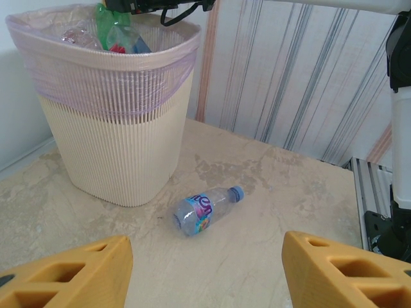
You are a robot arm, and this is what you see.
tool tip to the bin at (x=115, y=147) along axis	280mm.
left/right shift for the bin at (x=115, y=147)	137mm left.
